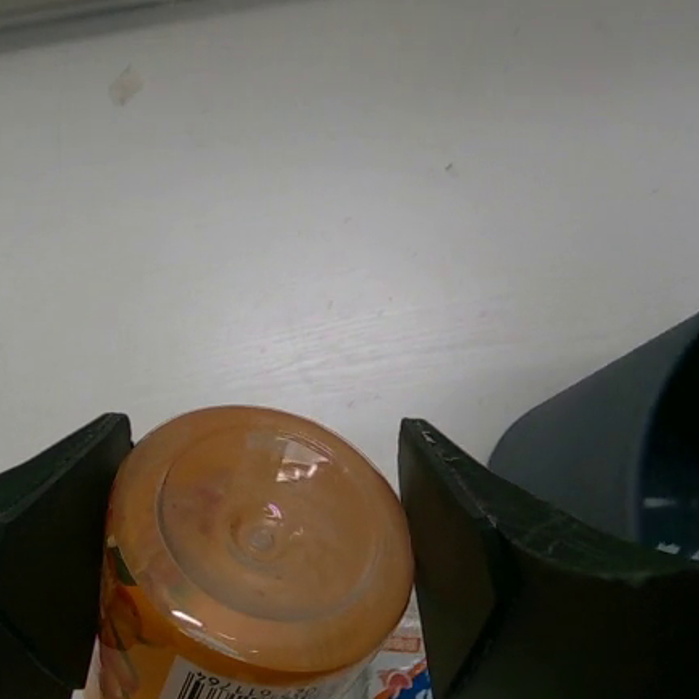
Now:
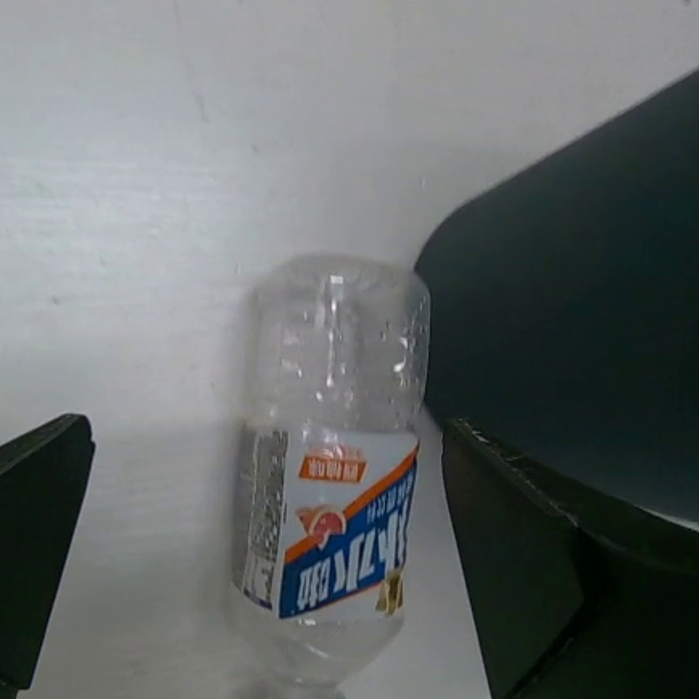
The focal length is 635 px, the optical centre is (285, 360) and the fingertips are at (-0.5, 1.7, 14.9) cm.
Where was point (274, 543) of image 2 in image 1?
[365, 693]
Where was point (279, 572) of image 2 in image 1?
out of view
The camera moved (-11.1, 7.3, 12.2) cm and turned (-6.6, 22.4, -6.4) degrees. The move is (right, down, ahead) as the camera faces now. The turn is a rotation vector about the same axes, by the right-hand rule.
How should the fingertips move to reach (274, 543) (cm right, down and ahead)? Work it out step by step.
Same point in image 1: (365, 693)
Lens distortion: small
Without the rotation = (365, 693) rotated by (6.6, -22.4, 6.4) degrees = (81, 608)
Disparity in x = 81 - 274 = -193 px
Pixels from centre = 81 - 285 = -204 px
Depth = (focal length × move right - pixels from centre × move ahead) / disparity = (635 × (-11.1) - (-204) × 12.2) / (-193) = (-7048.5 - (-2488.8)) / (-193) = -4559.7 / (-193) = 23.6 cm
Right of the camera = (x - centre x) × depth / focal length = (274 - 285) × 23.6 / 635 = -0.4 cm
Down from the camera = (y - centre y) × depth / focal length = (543 - 360) × 23.6 / 635 = 6.8 cm
Offset = (right, down, depth) - fingertips = (-0.4, 6.8, 23.6) - (-0.5, 1.7, 14.9) = (0.1, 5.1, 8.7) cm
Between the fingers? no
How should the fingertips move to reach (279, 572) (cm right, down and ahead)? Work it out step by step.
Same point in image 1: out of view, so can't triangulate
Depth ≈ 23.7 cm
Right of the camera = (x - centre x) × depth / focal length = (279 - 285) × 23.7 / 635 = -0.2 cm
Down from the camera = (y - centre y) × depth / focal length = (572 - 360) × 23.7 / 635 = 7.9 cm
Offset = (right, down, depth) - fingertips = (-0.2, 7.9, 23.7) - (-0.5, 1.7, 14.9) = (0.3, 6.2, 8.8) cm
Between the fingers? no
